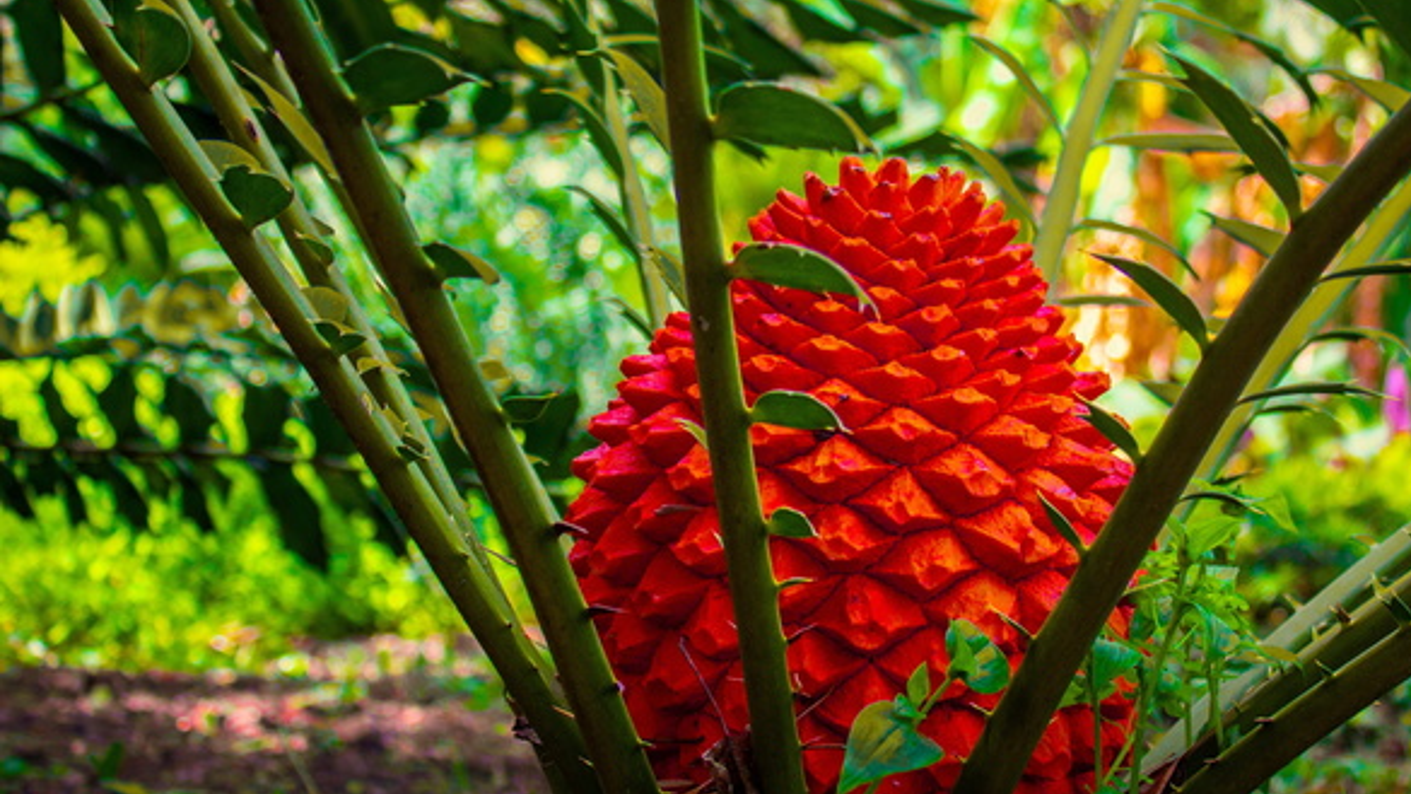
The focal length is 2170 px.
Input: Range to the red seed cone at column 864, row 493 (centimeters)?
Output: Its depth is about 110.7cm.
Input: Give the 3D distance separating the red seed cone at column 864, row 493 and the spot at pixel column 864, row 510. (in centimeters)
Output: Around 1.0cm, point to point.
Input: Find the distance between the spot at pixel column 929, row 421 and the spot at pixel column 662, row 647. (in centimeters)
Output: Somewhere around 18.1cm.
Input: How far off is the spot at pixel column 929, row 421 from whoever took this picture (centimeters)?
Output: Its depth is about 112.2cm.
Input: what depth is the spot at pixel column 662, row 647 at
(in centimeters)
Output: The spot at pixel column 662, row 647 sits about 112.3cm away.
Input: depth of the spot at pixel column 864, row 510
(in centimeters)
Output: I'd estimate 110.2cm.
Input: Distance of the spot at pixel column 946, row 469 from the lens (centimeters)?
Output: 110.1cm.
